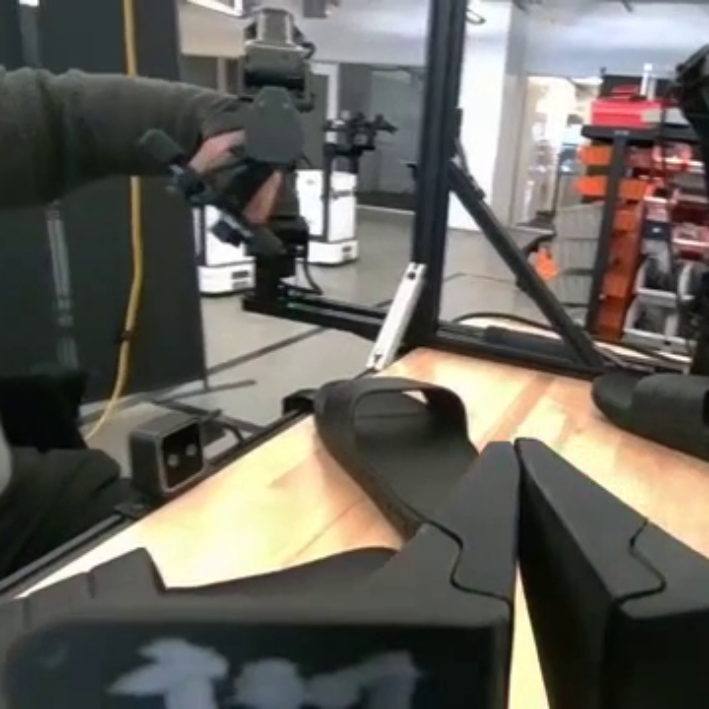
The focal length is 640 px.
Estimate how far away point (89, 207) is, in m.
2.00
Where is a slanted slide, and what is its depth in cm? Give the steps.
Location: (392, 422)
Edges: (351, 475), (448, 391)
Apparent size = √((448 − 351)² + (475 − 391)²) = 128 px
Actual size ≈ 10.8 cm
Distance = focal length × actual size / apparent size = 640 × 10.8 / 128 = 54.0 cm
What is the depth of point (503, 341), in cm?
79.7
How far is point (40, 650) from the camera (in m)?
0.03
